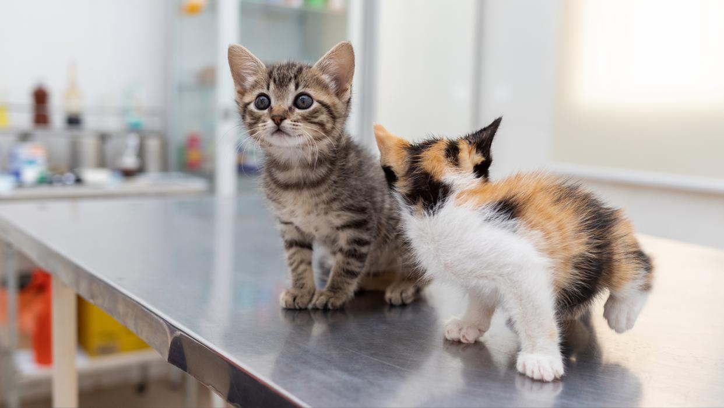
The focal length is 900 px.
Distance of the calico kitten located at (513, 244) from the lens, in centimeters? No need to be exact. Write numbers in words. Fifty-six centimetres.
